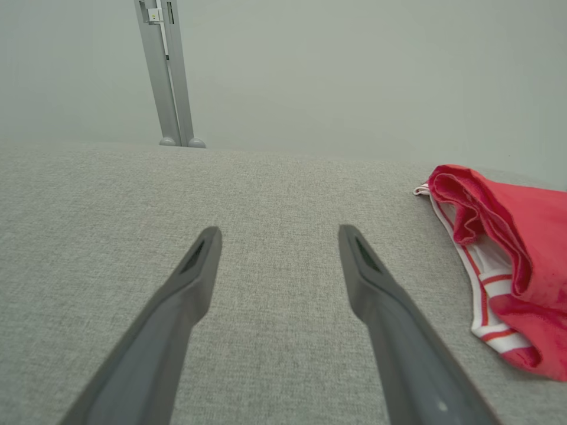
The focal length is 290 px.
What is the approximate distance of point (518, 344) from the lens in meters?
0.152

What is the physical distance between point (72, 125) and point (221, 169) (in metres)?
0.576

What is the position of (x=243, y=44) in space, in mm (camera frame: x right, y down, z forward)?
(-77, -322, 550)

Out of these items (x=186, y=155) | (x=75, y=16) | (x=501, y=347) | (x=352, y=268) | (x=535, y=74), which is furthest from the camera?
(x=535, y=74)

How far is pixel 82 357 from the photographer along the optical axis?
135mm

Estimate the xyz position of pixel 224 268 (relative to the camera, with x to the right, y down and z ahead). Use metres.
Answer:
(-0.038, 0.036, 0.185)

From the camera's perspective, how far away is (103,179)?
264mm

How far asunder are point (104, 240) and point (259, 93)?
1.618ft

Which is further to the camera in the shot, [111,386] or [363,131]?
[363,131]

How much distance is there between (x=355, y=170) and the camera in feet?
1.058

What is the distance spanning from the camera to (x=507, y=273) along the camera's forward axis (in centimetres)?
17.7

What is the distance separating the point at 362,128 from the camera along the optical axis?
64.7cm

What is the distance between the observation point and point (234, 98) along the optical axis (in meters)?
0.613

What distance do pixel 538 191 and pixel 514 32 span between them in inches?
18.98

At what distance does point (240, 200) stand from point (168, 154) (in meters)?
0.134

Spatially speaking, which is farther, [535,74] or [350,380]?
[535,74]

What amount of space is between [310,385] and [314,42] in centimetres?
57.6

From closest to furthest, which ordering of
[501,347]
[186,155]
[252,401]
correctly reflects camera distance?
[252,401] → [501,347] → [186,155]

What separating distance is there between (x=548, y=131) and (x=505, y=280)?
682 millimetres

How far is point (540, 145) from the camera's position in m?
0.664

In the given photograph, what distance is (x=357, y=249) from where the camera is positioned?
96 mm

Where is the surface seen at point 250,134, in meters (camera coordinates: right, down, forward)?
(-0.076, -0.177, 0.661)
